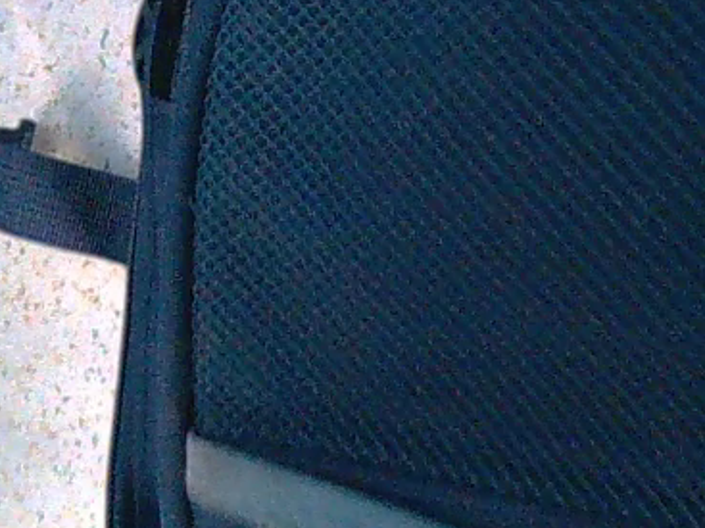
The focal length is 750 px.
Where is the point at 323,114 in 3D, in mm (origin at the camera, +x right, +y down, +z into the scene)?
(-4, -23, 118)

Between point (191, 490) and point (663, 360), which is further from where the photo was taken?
point (191, 490)

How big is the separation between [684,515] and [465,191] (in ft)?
0.174

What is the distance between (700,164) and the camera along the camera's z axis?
92mm

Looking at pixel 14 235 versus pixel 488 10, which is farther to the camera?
pixel 14 235

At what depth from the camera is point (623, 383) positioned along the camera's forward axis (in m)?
0.096

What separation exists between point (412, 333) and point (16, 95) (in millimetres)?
210

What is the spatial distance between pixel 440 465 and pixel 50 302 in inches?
7.04

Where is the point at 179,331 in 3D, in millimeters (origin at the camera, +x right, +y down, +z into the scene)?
(-28, 11, 128)

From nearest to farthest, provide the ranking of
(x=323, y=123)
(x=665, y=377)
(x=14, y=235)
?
(x=665, y=377), (x=323, y=123), (x=14, y=235)

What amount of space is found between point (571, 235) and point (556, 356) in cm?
1.7

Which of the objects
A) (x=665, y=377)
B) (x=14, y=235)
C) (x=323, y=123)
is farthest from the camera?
(x=14, y=235)

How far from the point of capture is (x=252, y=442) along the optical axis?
12.3 cm

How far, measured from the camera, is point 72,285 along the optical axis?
24.6 centimetres

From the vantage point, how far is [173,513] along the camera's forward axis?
0.128 metres

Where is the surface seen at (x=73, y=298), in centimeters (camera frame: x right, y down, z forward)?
(-8.6, 1.1, 24.5)

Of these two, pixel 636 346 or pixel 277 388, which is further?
pixel 277 388

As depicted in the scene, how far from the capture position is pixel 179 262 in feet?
0.424

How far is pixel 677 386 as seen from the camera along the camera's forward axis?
0.304 ft

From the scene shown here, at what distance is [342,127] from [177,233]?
34 millimetres

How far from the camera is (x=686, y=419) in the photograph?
0.092m

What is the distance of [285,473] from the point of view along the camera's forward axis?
11.9 cm
